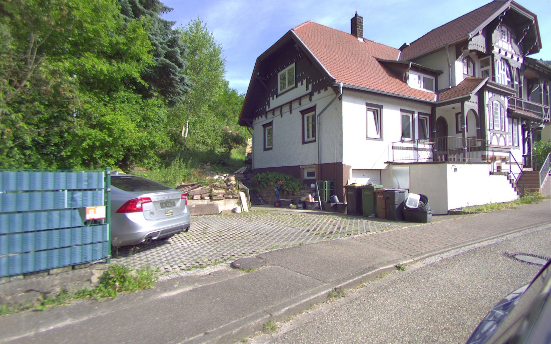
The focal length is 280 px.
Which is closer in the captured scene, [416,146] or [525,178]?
[416,146]

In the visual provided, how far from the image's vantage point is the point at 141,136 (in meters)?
11.1

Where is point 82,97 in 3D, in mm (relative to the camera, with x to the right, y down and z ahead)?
(-6405, -2322, 9660)

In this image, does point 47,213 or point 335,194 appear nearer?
point 47,213

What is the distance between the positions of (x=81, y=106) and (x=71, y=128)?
0.86m

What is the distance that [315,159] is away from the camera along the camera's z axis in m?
13.0

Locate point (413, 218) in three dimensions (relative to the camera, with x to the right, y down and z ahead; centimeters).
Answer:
(415, 139, 832)

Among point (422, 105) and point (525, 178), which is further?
point (525, 178)

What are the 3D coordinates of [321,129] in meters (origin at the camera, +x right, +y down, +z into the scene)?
(2.23, -1.70, 12.69)

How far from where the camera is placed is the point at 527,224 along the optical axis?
755 cm

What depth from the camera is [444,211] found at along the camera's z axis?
10758mm

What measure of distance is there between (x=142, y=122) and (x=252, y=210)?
5.76 metres

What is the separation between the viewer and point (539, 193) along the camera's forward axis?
41.9 ft

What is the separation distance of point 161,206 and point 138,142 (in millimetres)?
7350

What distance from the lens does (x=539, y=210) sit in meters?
9.66

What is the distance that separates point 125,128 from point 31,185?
8273 millimetres

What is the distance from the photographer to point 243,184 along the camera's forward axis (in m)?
12.3

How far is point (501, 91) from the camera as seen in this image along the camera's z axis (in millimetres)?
14556

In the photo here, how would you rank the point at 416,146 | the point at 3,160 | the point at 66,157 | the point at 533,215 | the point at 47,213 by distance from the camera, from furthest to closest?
the point at 416,146
the point at 66,157
the point at 533,215
the point at 3,160
the point at 47,213

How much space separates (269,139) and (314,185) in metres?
5.85

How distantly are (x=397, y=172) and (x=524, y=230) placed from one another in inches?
227

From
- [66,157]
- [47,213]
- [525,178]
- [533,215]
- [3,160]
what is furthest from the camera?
[525,178]

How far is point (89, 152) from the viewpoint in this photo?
1027 cm
